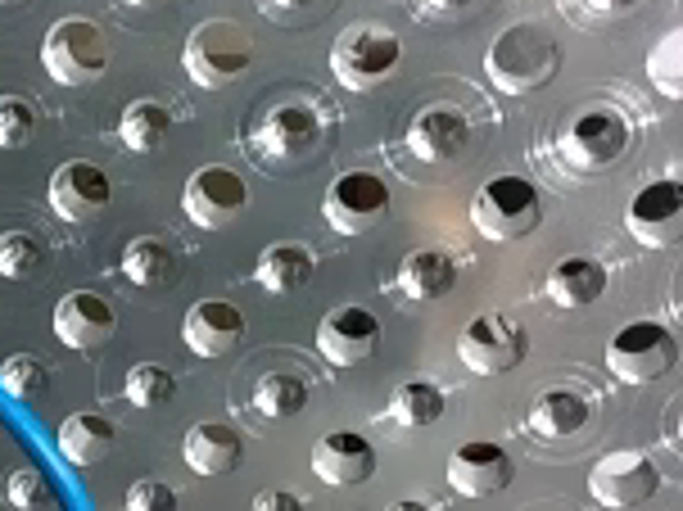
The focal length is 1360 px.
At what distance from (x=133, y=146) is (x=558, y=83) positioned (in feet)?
0.19

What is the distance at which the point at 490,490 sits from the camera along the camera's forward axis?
209 millimetres

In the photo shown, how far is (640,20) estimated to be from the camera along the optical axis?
0.19 m

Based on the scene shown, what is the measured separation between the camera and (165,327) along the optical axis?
0.20 meters

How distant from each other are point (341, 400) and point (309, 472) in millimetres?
13

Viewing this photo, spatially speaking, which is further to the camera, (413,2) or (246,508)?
(246,508)

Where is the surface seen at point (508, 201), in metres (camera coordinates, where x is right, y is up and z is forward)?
(0.022, 0.007, 0.195)

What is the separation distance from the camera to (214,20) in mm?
189

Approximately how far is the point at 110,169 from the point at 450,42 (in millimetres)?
50

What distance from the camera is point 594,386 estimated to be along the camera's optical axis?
0.20 m

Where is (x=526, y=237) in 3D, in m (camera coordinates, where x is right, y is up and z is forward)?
(0.025, 0.002, 0.196)

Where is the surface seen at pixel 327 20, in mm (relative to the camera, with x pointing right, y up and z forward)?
(-2, 31, 189)

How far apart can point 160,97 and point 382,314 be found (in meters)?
0.04

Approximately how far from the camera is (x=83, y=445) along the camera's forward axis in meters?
0.21

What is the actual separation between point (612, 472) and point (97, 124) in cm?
9.1

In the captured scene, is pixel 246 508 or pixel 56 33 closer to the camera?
pixel 56 33

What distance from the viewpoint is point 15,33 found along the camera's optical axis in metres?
0.19

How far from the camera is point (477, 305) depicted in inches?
7.87

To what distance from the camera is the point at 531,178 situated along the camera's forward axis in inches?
7.64

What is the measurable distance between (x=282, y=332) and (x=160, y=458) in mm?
29
